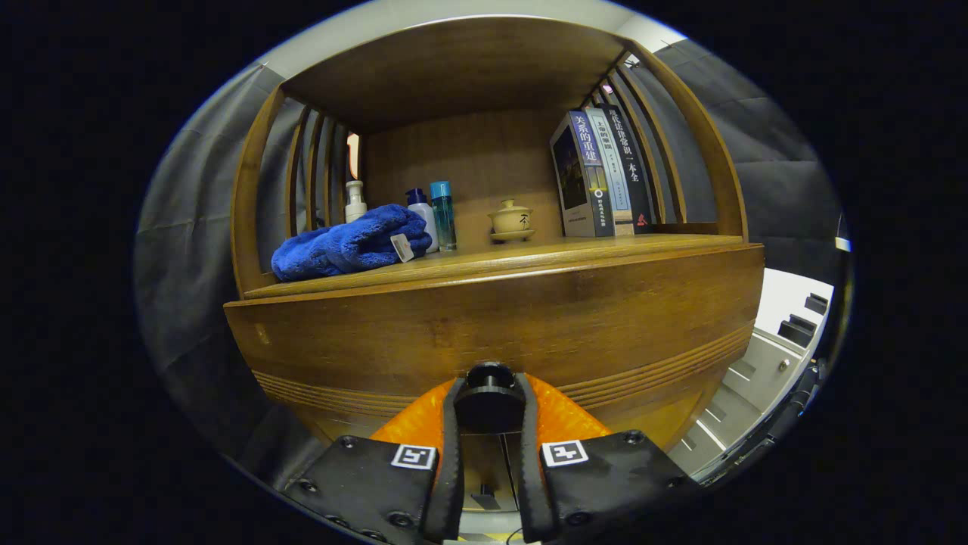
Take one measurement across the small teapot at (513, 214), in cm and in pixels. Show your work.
Actual size ≈ 7.8 cm
Edge pixels: (490, 218), (532, 212)
Size in the image = √((532 − 490)² + (218 − 212)²) = 42 px
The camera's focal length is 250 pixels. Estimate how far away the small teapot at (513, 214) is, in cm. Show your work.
Depth = focal length × actual size / size in the image = 250 × 7.8 / 42 = 46.4 cm
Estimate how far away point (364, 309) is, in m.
0.164
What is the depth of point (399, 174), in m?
0.505
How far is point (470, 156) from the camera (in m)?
0.497
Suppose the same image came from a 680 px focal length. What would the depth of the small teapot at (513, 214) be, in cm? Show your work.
Depth = focal length × actual size / size in the image = 680 × 7.8 / 42 = 126.3 cm
